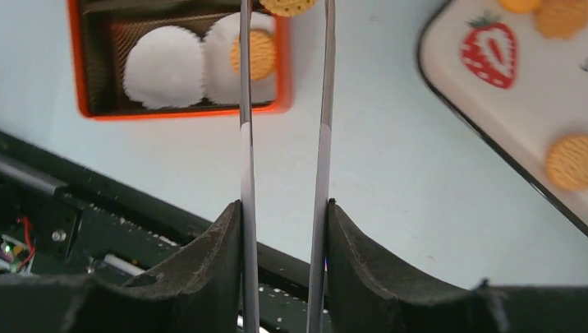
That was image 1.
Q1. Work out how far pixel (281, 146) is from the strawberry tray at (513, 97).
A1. 0.22 metres

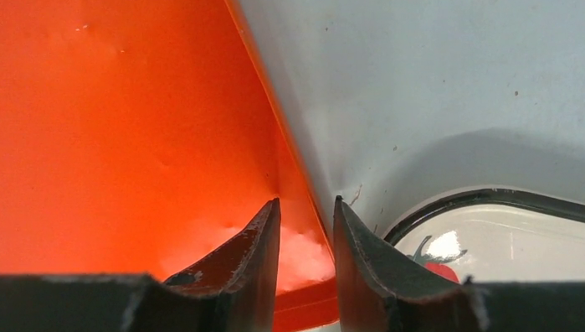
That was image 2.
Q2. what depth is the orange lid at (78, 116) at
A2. 0.15 metres

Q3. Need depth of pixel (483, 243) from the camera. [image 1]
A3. 0.34 metres

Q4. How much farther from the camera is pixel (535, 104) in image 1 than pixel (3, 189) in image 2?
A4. 0.14 metres

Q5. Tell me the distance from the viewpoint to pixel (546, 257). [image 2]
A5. 0.16 metres

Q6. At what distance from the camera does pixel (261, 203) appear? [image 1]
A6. 0.37 metres

